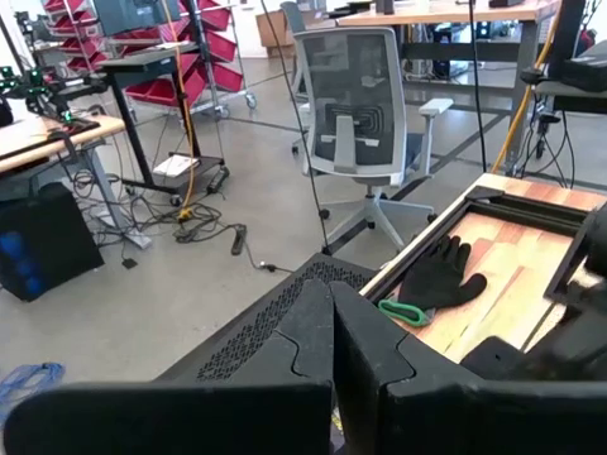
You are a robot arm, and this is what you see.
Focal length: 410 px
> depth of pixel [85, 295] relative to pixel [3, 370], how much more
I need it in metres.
roughly 0.39 m
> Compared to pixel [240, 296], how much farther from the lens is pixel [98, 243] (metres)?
roughly 0.63 m
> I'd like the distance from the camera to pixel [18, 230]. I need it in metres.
roughly 2.06 m
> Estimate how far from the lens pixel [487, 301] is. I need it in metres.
roughly 0.62 m
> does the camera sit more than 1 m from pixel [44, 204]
yep
